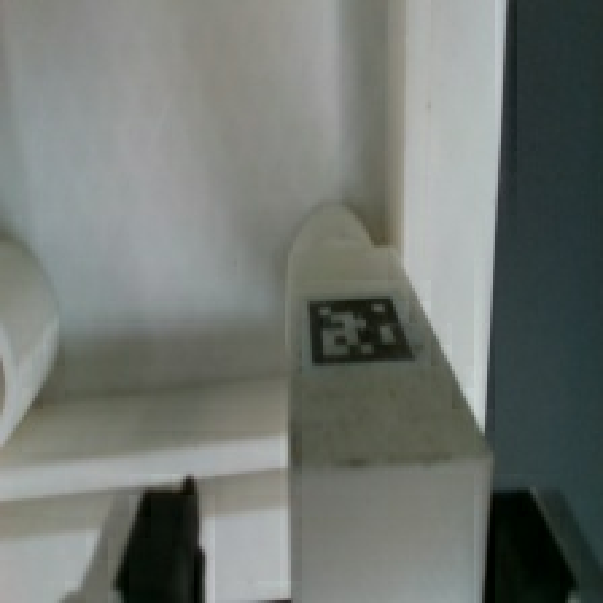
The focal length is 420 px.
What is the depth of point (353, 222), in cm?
14.4
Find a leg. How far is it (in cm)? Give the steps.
Position in the image: (378, 405)
Edge pixels: (290, 405), (468, 402)
Apparent span = sqrt((468 - 290)^2 + (405 - 402)^2) = 178 px
Physical span ≈ 3.2 cm
Distance = focal length * physical span / apparent span = 420 * 3.2 / 178 = 7.6 cm
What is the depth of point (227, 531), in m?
0.141
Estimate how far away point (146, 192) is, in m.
0.147
